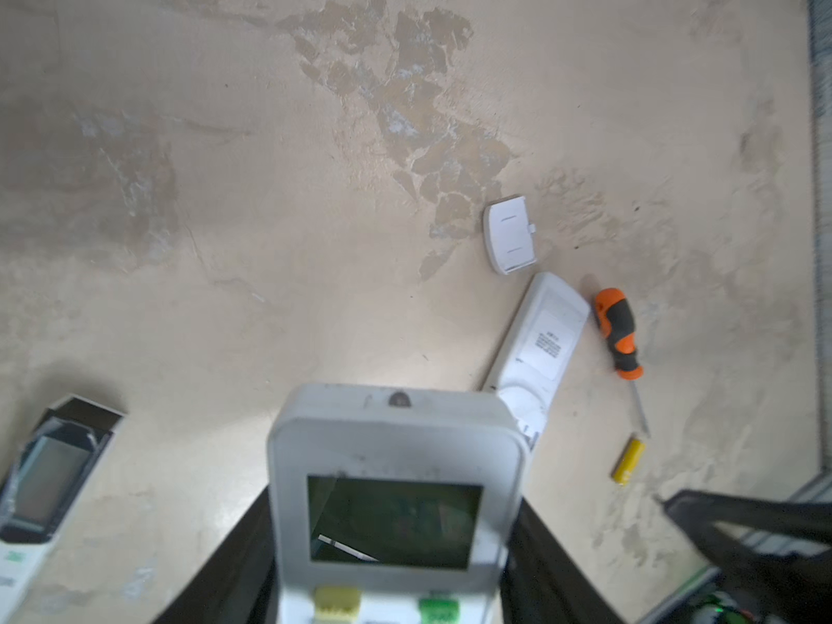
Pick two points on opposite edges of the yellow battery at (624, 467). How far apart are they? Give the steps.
Actual size ~ 4.4 cm
Edge pixels: (616, 483), (639, 439)
Size in the image = sqrt((639 - 616)**2 + (483 - 439)**2) = 50 px
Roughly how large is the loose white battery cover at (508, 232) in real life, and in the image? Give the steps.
Actual size ~ 5.1 cm
Edge pixels: (499, 200), (519, 269)
Size in the image = sqrt((519 - 499)**2 + (269 - 200)**2) = 72 px
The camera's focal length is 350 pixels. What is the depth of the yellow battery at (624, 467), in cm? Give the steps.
Depth = focal length * actual size / size in the image = 350 * 4.4 / 50 = 30.8 cm
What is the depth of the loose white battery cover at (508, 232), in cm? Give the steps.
Depth = focal length * actual size / size in the image = 350 * 5.1 / 72 = 24.8 cm
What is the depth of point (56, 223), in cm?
17.3
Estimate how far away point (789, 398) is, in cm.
43.0
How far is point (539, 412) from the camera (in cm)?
26.4
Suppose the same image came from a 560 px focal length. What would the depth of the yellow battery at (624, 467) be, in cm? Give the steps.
Depth = focal length * actual size / size in the image = 560 * 4.4 / 50 = 49.3 cm
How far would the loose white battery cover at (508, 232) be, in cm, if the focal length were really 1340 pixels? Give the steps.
Depth = focal length * actual size / size in the image = 1340 * 5.1 / 72 = 94.9 cm
